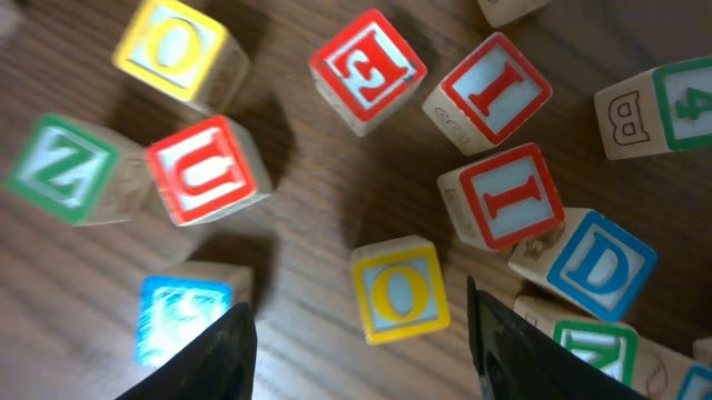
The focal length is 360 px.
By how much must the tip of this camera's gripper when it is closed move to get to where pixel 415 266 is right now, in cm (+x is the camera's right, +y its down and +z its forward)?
(2.2, -1.2, 2.8)

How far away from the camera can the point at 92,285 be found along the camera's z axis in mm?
152

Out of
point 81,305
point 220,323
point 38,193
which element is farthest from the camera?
point 81,305

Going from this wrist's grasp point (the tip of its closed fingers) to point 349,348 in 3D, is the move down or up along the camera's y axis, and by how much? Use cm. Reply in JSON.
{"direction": "down", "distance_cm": 2.9}

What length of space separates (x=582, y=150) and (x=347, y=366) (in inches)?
5.38

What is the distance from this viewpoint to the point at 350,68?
0.12 meters

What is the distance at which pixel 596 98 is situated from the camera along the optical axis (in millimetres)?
152

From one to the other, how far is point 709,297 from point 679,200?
1.71 inches

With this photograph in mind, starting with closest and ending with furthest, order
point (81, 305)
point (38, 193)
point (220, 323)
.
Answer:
point (220, 323) → point (38, 193) → point (81, 305)

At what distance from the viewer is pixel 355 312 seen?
6.04 inches

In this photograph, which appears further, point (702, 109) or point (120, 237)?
point (120, 237)

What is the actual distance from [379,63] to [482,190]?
5.6 centimetres

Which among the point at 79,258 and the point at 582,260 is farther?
the point at 79,258

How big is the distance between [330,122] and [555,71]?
9.9 cm

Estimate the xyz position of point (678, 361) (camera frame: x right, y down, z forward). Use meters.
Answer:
(0.116, 0.058, 0.128)

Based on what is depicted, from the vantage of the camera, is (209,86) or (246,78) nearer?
(209,86)

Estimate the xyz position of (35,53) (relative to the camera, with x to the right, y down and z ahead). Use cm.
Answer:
(-13.6, -6.2, 15.3)

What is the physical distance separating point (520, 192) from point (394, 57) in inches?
2.50

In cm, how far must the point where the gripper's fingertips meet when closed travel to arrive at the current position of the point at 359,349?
6.5

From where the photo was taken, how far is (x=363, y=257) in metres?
0.12

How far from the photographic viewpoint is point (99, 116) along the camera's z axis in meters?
0.15

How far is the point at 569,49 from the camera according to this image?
15.4cm

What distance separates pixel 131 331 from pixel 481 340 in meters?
0.14

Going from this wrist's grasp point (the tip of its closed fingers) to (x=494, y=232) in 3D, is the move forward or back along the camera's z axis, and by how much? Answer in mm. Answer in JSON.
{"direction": "forward", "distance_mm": 28}

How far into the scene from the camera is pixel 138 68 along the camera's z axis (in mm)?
123

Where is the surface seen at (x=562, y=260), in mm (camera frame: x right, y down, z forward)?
(72, 21, 123)

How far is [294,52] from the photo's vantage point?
15.4 cm
